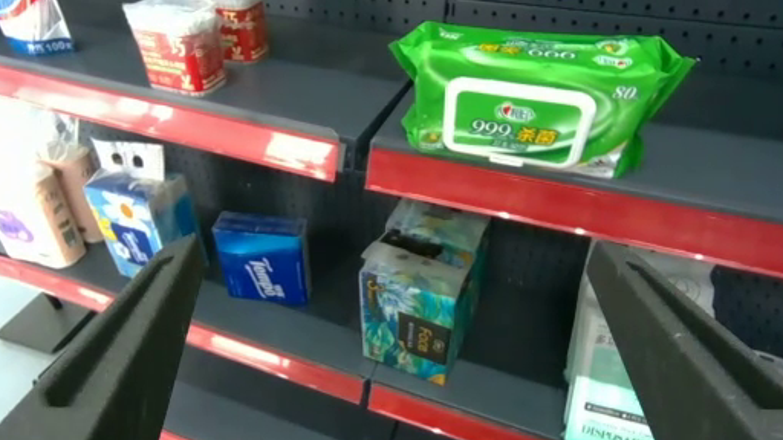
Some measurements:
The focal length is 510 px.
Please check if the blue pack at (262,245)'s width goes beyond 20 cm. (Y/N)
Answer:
N
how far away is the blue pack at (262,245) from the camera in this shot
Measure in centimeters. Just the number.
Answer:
79.7
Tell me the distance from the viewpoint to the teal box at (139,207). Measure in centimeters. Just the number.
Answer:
79.7
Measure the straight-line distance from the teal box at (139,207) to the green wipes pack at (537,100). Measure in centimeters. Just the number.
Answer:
63.4
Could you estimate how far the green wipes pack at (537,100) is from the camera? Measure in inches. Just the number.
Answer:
15.2
